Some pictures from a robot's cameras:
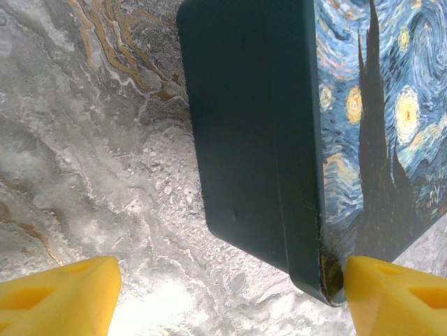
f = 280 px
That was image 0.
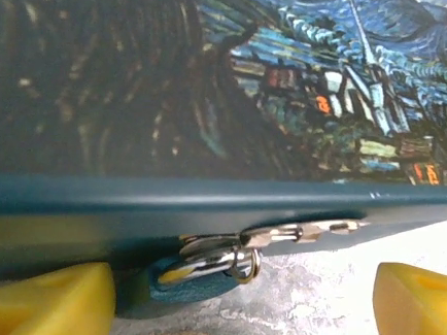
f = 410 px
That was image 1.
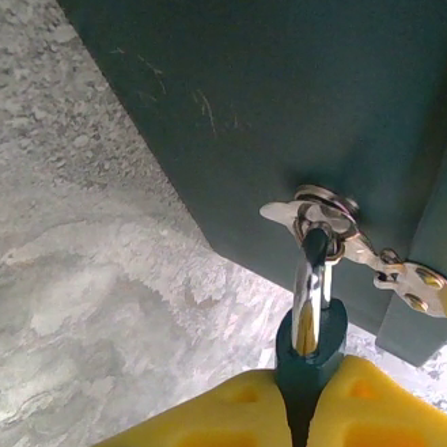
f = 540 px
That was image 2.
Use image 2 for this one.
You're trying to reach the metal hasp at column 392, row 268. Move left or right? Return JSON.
{"answer": "right"}
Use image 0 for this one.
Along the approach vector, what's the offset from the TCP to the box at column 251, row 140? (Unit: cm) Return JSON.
{"answer_cm": 2.5}
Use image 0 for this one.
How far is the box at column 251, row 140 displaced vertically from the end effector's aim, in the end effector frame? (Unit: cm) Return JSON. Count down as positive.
{"down_cm": -3.8}
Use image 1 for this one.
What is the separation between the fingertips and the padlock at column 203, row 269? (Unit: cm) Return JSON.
{"answer_cm": 1.7}
